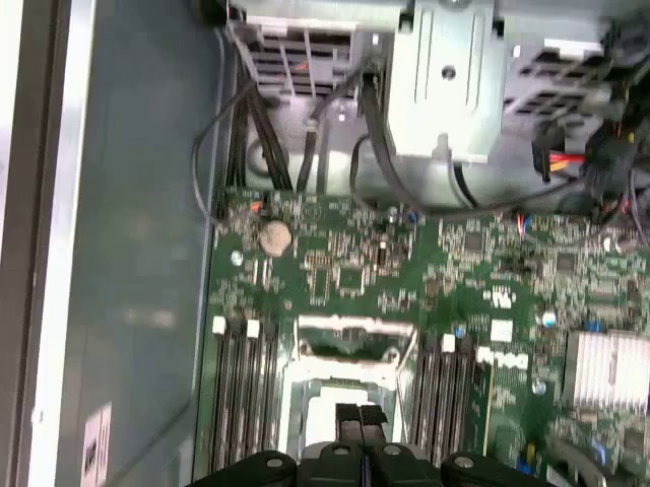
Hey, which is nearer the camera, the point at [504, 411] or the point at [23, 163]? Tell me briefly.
The point at [23, 163], by the look of it.
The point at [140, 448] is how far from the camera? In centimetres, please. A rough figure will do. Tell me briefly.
It's about 18 centimeters away.
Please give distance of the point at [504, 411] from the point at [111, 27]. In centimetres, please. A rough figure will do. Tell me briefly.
Roughly 28 centimeters in a straight line.
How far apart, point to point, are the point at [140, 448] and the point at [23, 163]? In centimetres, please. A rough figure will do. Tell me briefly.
It's about 14 centimeters.
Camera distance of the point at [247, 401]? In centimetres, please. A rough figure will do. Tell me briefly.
Maybe 26 centimeters.
